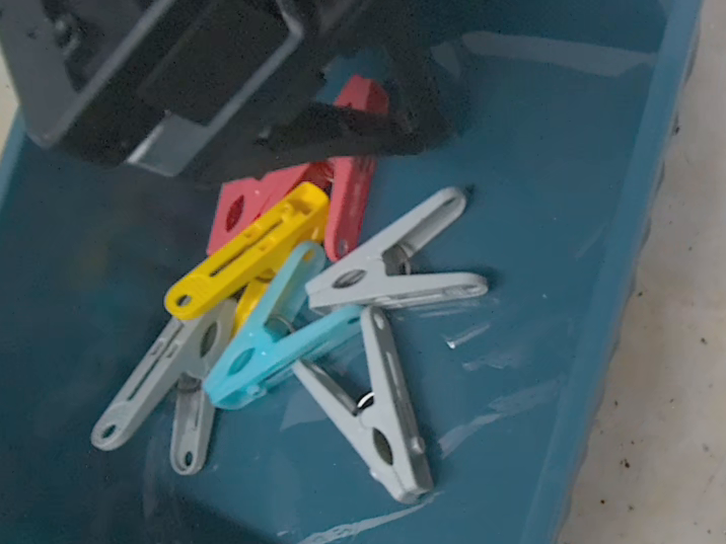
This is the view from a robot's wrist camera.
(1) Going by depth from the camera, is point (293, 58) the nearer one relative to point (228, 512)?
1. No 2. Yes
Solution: 2.
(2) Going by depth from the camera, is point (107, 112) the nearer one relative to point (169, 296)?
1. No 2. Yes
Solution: 2.
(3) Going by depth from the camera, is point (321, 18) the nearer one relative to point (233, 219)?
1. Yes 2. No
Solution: 1.
